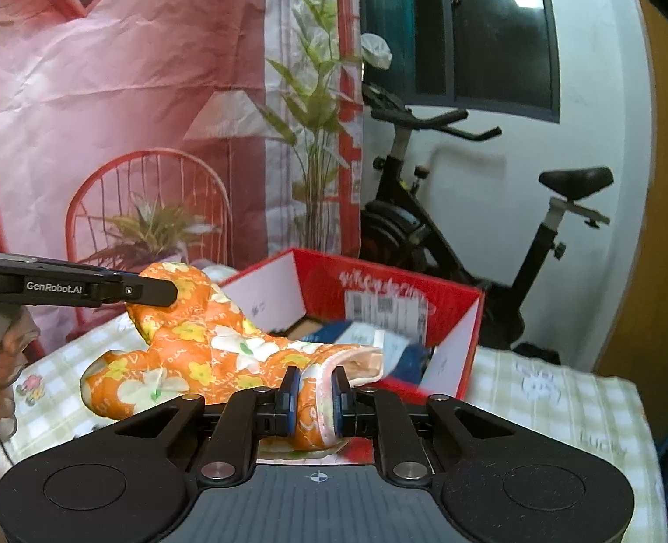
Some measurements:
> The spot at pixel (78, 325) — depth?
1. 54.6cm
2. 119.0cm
1. 54.6cm
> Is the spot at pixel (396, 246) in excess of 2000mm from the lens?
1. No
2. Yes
1. No
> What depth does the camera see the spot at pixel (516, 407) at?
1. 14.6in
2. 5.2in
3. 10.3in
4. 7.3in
1. 14.6in
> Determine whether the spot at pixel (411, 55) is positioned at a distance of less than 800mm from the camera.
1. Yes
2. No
2. No
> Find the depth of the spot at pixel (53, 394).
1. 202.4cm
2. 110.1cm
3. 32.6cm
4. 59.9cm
3. 32.6cm
